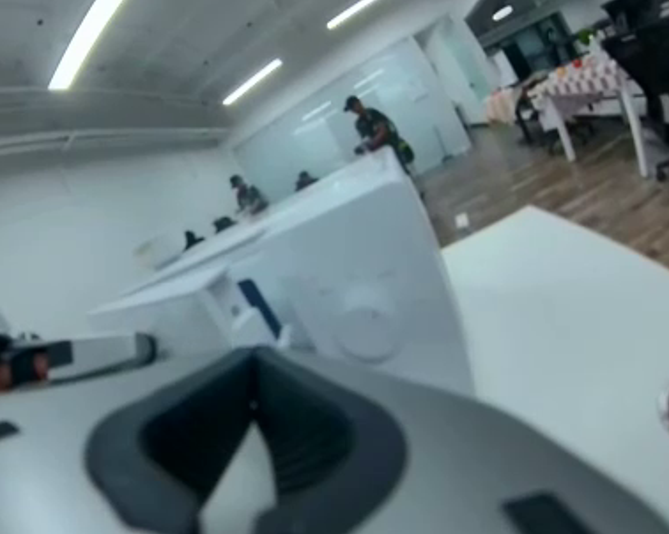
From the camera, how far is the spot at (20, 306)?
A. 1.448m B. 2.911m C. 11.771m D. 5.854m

A

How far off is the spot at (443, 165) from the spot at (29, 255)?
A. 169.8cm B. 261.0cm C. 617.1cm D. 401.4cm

C

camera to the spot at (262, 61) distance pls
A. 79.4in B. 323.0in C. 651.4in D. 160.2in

D

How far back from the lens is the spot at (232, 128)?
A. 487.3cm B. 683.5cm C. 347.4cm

A

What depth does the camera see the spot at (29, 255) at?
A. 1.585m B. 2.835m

A

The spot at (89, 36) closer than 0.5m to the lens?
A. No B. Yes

A

